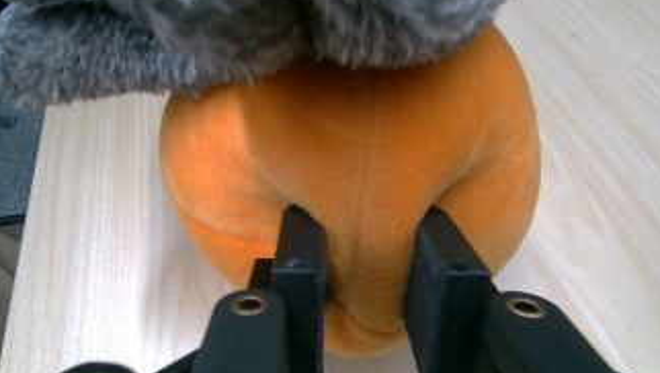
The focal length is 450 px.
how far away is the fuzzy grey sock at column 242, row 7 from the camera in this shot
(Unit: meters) 0.077 m.
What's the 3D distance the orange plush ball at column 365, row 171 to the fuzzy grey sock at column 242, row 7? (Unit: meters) 0.036 m.
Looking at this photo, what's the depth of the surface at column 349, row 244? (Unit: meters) 0.087 m.
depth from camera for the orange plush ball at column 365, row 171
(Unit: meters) 0.082 m.
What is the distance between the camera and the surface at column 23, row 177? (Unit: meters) 1.032 m.
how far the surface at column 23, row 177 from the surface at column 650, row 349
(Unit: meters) 1.212 m.
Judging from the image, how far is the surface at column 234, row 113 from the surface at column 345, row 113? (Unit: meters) 0.022 m.
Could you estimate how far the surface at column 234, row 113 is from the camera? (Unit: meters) 0.087 m.
